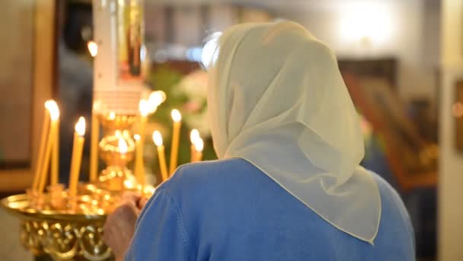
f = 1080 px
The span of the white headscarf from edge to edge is 0.25 m.
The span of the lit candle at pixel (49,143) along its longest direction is 0.17 m.
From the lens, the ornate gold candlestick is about 2.00 m away.
